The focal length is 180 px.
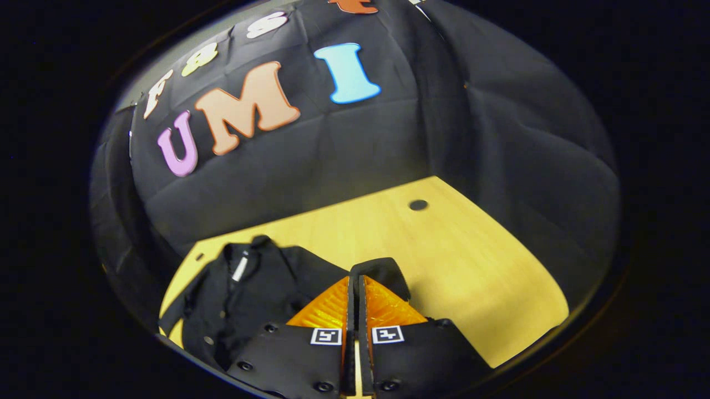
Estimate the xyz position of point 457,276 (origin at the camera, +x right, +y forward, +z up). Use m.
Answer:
(0.184, 0.259, -0.116)

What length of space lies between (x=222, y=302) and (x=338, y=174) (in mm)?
551

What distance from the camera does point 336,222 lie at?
49.9 cm

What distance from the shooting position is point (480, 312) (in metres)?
0.186

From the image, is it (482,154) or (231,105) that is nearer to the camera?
(231,105)

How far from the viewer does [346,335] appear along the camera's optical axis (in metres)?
0.067

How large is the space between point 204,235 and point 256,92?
0.725m

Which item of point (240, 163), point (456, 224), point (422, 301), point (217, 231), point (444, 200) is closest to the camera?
point (422, 301)

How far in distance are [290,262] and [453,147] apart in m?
0.731

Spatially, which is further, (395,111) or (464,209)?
(395,111)

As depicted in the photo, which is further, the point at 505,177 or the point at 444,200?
the point at 505,177

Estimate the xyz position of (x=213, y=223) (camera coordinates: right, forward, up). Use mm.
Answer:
(-596, 633, -31)

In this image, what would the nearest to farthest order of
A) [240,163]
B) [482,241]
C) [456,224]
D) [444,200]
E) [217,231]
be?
[482,241] → [456,224] → [444,200] → [240,163] → [217,231]

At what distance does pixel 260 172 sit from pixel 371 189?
400mm

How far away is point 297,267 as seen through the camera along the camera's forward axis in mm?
371

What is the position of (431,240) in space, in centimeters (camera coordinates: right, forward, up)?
(17.0, 35.3, -5.5)

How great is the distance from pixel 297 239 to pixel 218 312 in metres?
0.308

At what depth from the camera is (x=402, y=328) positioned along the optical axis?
0.215 feet

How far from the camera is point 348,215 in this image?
0.518m

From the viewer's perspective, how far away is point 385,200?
536 mm

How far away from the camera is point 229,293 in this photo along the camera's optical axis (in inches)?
11.89

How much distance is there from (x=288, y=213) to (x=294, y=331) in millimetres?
633

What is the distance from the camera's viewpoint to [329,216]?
21.18 inches
